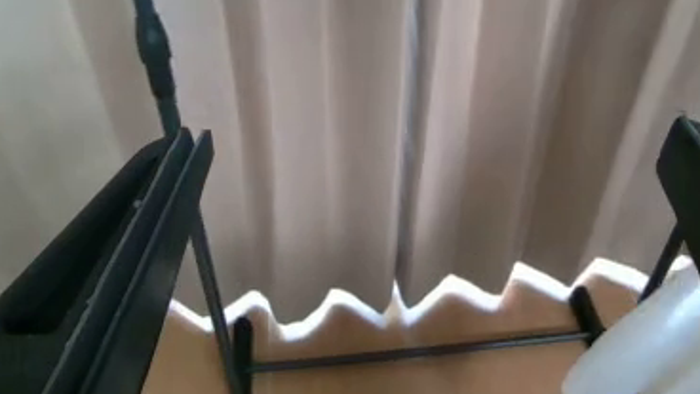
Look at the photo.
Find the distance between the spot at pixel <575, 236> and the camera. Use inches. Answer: Close to 51.3 in.
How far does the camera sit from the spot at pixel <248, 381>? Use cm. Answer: The camera is 128.5 cm from the spot at pixel <248, 381>.
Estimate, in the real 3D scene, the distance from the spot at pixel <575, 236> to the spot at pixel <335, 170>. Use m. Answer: About 0.546 m.
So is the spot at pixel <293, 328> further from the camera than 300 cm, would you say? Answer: No.
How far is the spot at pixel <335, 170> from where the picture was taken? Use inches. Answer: Its depth is about 44.9 in.
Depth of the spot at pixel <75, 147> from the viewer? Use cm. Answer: Estimated at 102.7 cm.
